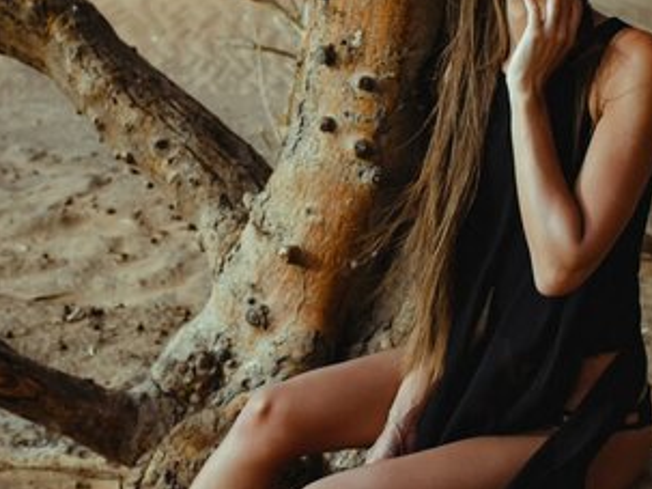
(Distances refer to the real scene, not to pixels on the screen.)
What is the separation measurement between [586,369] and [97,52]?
1731 mm

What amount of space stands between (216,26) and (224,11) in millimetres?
531

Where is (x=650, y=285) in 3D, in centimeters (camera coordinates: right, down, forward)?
(143, 18, 455)

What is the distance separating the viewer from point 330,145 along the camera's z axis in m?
2.47

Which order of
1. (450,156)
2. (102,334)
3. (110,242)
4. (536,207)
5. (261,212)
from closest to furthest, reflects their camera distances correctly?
(536,207) < (450,156) < (261,212) < (102,334) < (110,242)

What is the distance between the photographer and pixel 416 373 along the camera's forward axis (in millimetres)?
2156

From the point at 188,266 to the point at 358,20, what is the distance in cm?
249

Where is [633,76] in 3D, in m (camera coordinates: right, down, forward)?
(0.54, -0.30, 1.82)

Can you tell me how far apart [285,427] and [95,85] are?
1.36 meters

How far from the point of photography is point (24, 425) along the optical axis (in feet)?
11.2

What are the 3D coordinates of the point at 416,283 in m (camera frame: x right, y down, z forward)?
(0.20, 0.09, 2.29)

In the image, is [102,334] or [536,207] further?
[102,334]

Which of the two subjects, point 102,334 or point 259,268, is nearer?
point 259,268

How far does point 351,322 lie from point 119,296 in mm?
1954

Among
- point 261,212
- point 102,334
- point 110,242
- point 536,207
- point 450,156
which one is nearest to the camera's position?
point 536,207

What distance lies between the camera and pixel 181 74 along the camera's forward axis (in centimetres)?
926

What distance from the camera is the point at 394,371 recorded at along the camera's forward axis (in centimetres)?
222

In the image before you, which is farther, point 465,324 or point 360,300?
point 360,300

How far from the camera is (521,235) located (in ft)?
6.62

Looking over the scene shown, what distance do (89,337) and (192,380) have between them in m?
1.37

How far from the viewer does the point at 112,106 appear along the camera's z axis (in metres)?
2.96

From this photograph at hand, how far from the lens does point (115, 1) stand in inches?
458

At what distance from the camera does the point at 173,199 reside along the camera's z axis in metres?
2.98
